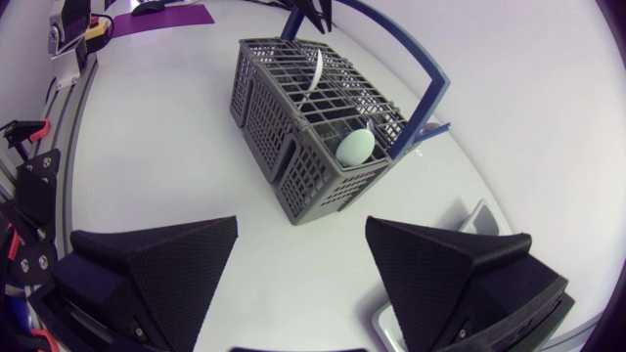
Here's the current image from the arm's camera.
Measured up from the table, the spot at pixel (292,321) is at 0.0 centimeters.
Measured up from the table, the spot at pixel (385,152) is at 12.1 centimeters.
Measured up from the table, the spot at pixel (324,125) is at 11.9 centimeters.
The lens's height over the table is 23.4 centimeters.
